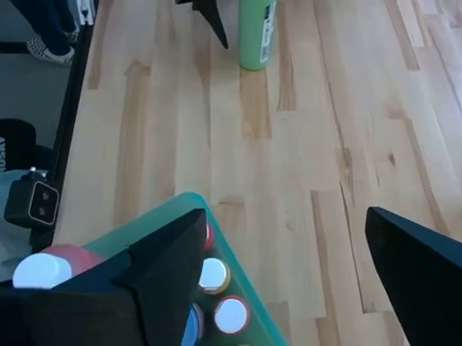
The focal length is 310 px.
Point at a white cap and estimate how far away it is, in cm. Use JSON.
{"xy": [41, 272], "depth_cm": 20.5}
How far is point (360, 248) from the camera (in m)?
0.40
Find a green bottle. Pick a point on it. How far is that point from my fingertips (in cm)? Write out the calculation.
Where the fingertips would meet: pixel (294, 223), depth ≈ 10.9 cm
Green bottle: pixel (260, 51), depth ≈ 46.2 cm
Forward = object depth - fingertip depth = 46.2 - 10.9 = 35.3 cm
Right of the fingertips ≈ -1.6 cm
Down from the fingertips ≈ -19.4 cm
Straight-line distance = √(forward² + right² + down²) = √(35.3² + (-1.6)² + (-19.4)²) = 40.3 cm
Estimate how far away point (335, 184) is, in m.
0.43
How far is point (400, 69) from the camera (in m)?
0.52
